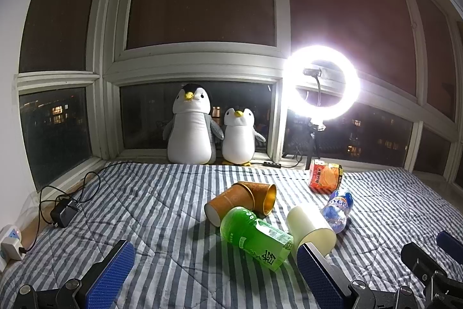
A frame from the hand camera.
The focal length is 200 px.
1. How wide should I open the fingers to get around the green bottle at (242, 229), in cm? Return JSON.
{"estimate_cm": 5.8}
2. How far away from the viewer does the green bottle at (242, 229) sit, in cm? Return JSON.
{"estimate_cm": 31.5}
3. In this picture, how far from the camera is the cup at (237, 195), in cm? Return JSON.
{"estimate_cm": 39.9}
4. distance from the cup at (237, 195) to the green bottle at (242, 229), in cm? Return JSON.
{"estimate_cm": 9.7}
